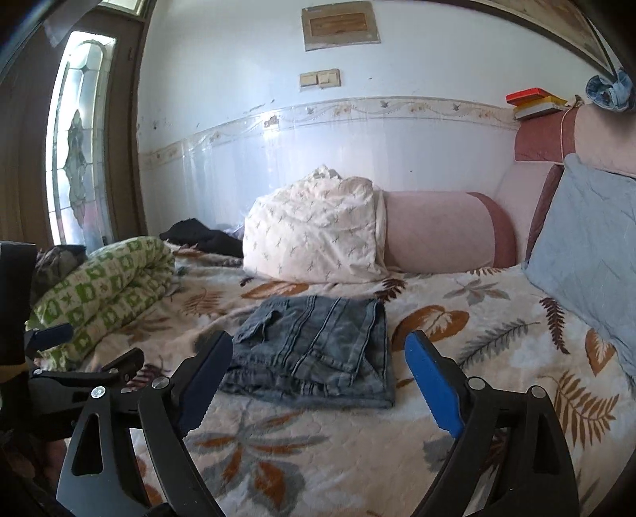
Operator: How far off is the spot at pixel column 148, row 204 from whoever took this picture?
Robot: 1108 millimetres.
Operator: Can you see whether the spot at pixel column 298, row 383 or the spot at pixel column 294, row 222 is farther from the camera?
Robot: The spot at pixel column 294, row 222.
Operator: The spot at pixel column 117, row 191 vs the spot at pixel column 481, row 375, which is nearer the lens?
Robot: The spot at pixel column 481, row 375.
Operator: Would you say the spot at pixel column 194, row 302 lies more than 800 millimetres from where the camera is? Return a boolean.
Robot: False
Operator: Give me the depth of the spot at pixel column 486, row 343.
Robot: 311 millimetres.
Operator: Tell me how far it is between the spot at pixel column 294, row 222 and the spot at pixel column 194, row 302.
Robot: 325 millimetres.
Operator: What is the direct line distance between the spot at pixel column 117, row 191 and the spot at pixel column 148, row 204?
Robot: 221 millimetres.
